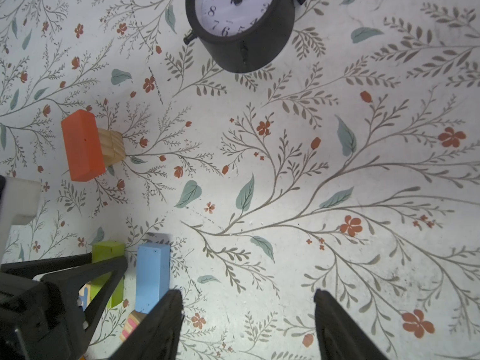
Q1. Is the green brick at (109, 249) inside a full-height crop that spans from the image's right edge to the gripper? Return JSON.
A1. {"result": "no"}

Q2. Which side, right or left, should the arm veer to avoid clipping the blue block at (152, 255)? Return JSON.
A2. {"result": "right"}

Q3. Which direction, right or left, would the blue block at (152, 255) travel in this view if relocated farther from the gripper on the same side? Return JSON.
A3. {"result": "left"}

